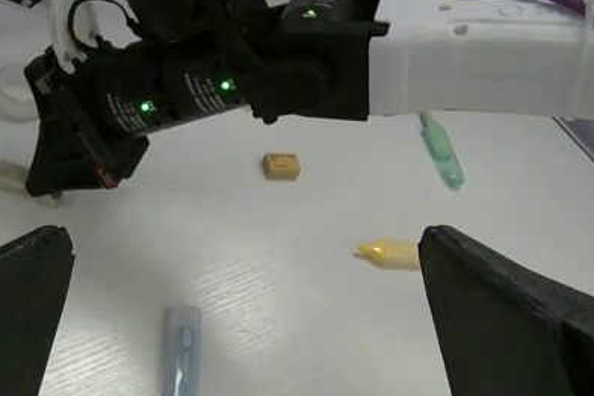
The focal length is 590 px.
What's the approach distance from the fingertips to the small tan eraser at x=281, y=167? 10.9 in
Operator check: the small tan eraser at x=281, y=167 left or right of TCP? Right
